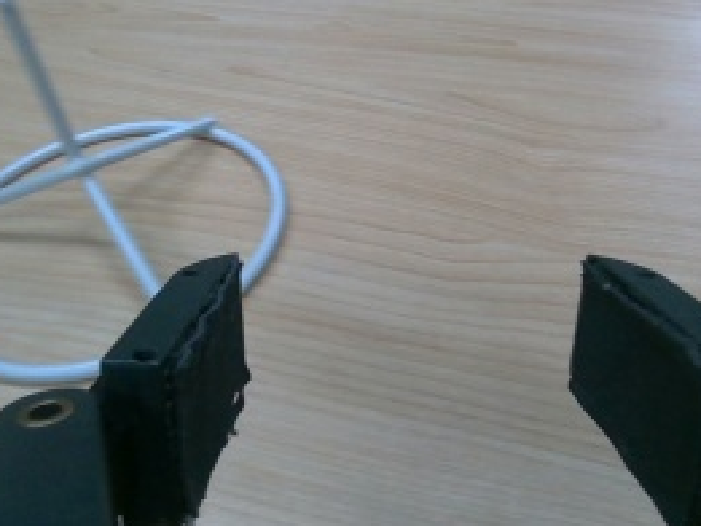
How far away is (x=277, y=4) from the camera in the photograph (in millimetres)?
357

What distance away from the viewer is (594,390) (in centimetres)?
9.5

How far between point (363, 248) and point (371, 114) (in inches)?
3.37

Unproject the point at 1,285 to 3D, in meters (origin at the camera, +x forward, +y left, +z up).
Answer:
(0.211, 0.126, -0.008)

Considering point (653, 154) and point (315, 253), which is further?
point (653, 154)

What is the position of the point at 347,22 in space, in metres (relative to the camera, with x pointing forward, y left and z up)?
(0.333, 0.001, 0.138)

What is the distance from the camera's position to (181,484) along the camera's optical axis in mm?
70

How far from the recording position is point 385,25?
0.33 m

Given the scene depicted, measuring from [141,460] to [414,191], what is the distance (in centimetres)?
17.7

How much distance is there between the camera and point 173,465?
69 mm

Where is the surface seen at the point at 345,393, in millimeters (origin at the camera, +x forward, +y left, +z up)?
(172, 1, -38)

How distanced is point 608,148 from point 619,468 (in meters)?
0.14

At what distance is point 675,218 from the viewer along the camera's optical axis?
211 millimetres

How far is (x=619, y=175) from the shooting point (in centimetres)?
22.9

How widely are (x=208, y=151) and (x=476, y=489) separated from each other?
179 millimetres

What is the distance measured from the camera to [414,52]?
30.6 centimetres

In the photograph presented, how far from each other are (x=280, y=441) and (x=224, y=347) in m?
0.09

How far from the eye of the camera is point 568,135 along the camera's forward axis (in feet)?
0.82

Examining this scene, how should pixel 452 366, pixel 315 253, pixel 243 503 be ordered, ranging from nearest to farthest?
pixel 243 503
pixel 452 366
pixel 315 253

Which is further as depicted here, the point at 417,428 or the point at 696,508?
the point at 417,428

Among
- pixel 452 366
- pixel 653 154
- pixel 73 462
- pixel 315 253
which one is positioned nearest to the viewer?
pixel 73 462

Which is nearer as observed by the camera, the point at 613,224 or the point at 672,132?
the point at 613,224

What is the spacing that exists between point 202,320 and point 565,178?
0.19 meters
